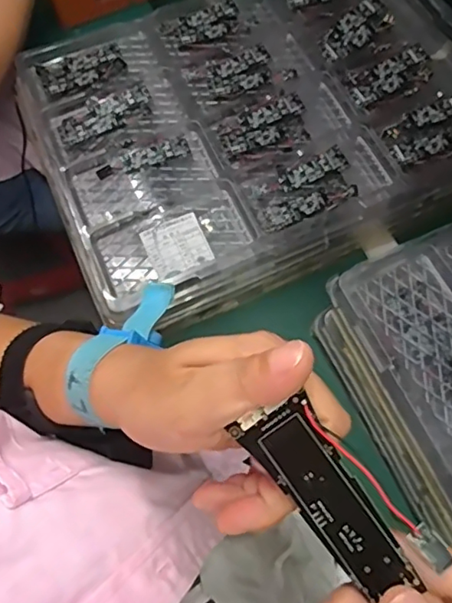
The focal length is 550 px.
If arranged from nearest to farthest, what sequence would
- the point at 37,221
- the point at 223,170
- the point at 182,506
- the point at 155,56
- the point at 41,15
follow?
the point at 182,506 → the point at 223,170 → the point at 155,56 → the point at 41,15 → the point at 37,221

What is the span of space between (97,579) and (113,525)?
0.024 m

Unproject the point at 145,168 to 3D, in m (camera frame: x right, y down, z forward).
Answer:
(-0.098, -0.162, 0.671)

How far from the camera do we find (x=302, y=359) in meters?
0.179

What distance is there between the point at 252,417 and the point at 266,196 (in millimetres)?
480

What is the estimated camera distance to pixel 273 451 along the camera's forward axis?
201mm

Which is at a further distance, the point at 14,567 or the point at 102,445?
the point at 102,445

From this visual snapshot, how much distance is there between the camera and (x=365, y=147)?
67.1cm

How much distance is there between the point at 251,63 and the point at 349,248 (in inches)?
11.06

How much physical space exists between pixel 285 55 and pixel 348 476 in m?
0.667

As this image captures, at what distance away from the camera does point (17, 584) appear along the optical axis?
0.209 meters

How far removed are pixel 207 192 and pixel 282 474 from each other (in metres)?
0.493

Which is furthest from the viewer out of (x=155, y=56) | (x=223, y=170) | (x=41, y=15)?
(x=41, y=15)

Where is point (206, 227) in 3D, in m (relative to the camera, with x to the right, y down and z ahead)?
(-0.023, -0.087, 0.650)

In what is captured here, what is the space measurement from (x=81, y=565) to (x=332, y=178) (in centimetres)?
52.9

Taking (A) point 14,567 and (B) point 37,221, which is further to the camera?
(B) point 37,221

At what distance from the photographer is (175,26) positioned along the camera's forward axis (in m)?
0.761

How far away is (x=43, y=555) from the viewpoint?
0.220m

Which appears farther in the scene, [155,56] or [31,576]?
[155,56]

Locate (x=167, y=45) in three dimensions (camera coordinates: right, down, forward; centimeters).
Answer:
(-8.1, -35.3, 75.0)

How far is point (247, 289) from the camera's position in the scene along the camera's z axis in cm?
65.7

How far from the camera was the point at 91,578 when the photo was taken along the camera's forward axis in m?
0.225

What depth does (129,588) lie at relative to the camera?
23.2 cm
